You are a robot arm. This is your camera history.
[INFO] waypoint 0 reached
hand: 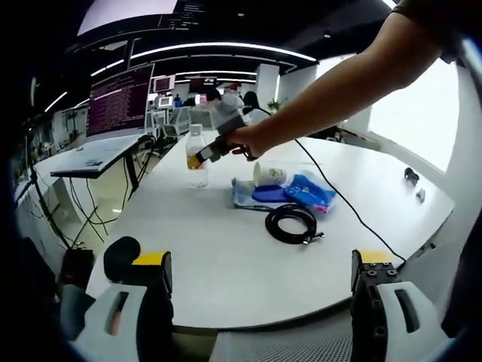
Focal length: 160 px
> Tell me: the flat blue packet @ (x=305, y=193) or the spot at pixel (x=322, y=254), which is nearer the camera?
The spot at pixel (x=322, y=254) is nearer.
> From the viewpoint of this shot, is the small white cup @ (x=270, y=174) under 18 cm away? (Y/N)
N.
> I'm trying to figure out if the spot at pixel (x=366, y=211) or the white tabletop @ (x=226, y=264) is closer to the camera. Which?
Pretty sure it's the white tabletop @ (x=226, y=264).
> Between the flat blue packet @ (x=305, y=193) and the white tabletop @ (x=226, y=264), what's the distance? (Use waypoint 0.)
My estimate is 26.8 cm.
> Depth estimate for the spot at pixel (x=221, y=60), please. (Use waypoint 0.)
Approximately 440.9 cm.
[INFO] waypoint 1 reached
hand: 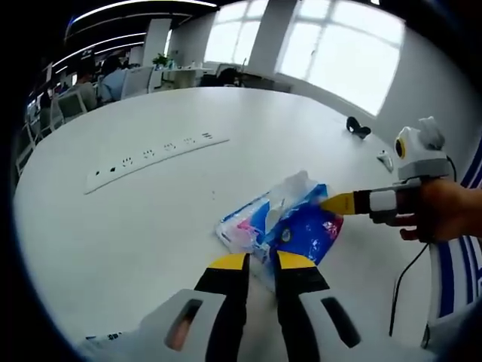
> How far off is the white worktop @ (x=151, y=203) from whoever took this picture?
16.4 cm or so.
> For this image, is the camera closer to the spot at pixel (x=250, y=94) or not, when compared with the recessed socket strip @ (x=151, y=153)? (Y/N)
N.
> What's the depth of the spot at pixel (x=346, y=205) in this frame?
16.6 cm.
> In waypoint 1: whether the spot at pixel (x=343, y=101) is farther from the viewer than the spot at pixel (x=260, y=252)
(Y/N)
Y.
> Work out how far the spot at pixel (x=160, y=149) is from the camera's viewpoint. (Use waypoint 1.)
Roughly 24.4 cm.
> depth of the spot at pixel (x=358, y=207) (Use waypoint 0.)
About 42.9 cm.
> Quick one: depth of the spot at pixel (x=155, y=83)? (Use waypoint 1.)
Looks like 321.5 cm.
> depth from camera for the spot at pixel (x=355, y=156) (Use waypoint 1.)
It's 45.6 cm away.
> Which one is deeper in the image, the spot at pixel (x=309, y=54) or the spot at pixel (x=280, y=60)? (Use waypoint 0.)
The spot at pixel (x=280, y=60) is deeper.
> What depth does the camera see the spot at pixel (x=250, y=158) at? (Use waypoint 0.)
It's 36.4 cm away.
